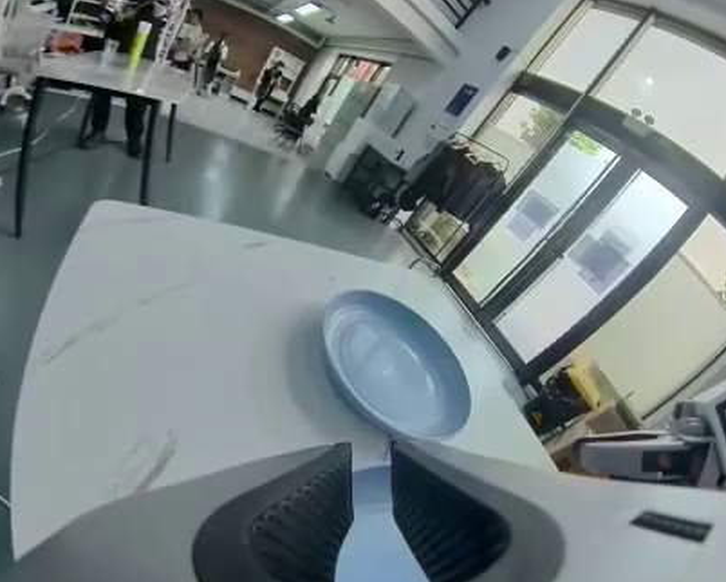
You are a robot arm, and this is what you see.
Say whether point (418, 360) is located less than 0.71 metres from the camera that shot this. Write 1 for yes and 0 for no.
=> 1
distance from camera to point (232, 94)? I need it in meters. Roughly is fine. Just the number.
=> 4.7
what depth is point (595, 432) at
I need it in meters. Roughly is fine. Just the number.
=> 1.4
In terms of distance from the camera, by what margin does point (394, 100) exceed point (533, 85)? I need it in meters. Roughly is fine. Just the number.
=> 1.0
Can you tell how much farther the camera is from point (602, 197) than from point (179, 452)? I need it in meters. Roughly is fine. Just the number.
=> 1.9
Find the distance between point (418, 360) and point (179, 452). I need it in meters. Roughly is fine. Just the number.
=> 0.4
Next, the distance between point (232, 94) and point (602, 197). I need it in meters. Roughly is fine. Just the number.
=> 6.4
